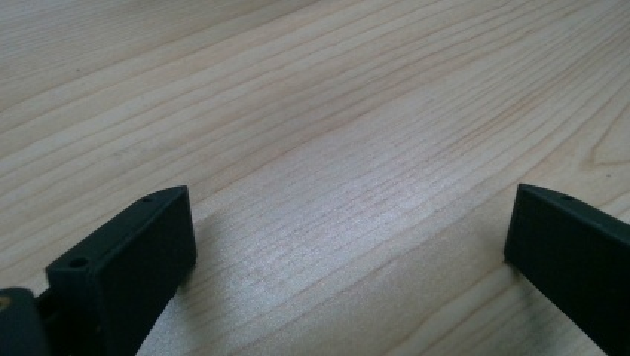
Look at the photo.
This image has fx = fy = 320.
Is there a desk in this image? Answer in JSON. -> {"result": true}
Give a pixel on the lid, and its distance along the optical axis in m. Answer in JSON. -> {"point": null, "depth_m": null}
